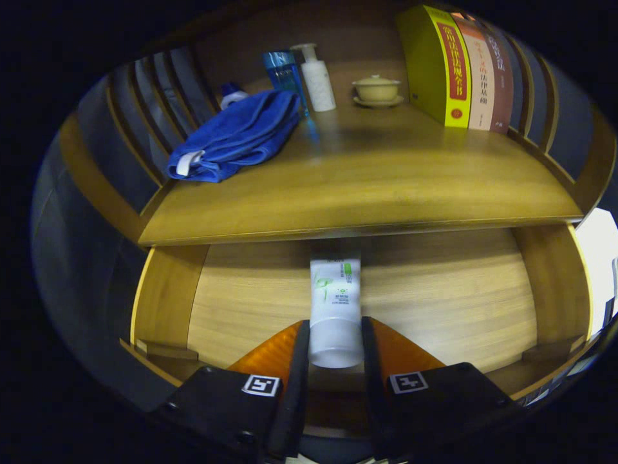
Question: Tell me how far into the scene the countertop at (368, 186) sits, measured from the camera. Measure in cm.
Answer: ~17.0 centimetres

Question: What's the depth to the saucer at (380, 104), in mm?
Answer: ~284 millimetres

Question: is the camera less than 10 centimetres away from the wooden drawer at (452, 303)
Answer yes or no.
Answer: no

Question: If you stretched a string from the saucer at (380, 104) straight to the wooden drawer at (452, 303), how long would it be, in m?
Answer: ~0.367 metres

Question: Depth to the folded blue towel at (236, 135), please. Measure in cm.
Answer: ~21.6 centimetres

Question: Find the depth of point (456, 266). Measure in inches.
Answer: ~8.5 inches

